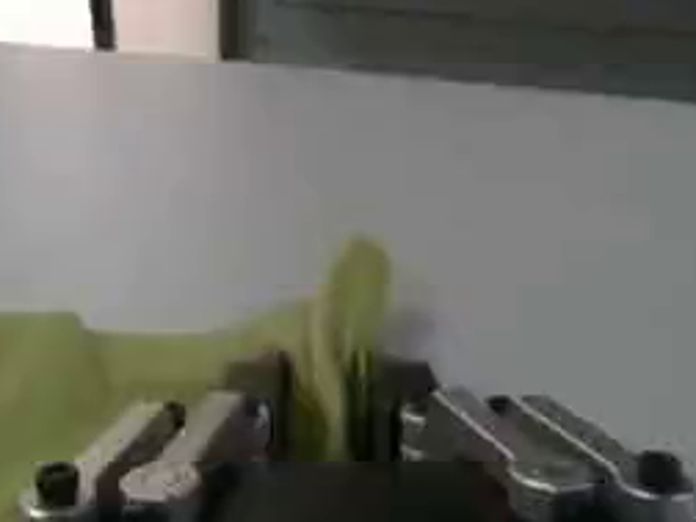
Input: Need depth of the spot at pixel column 429, row 324 from the camera. Answer in cm.
Output: About 24.9 cm from the camera.
Input: Please identify which of the spot at pixel column 191, row 346 and the spot at pixel column 435, row 67 is nearest the camera.
Output: It's the spot at pixel column 191, row 346.
Input: which is deeper the spot at pixel column 498, row 374 or the spot at pixel column 252, row 4
Output: The spot at pixel column 252, row 4 lies farther out.
Input: What's the camera's distance to the spot at pixel column 680, row 120, in cm?
Output: Close to 35.7 cm.
Input: In this picture, how far from the camera is the spot at pixel column 316, row 51, in cm?
Output: It's 135.7 cm away.
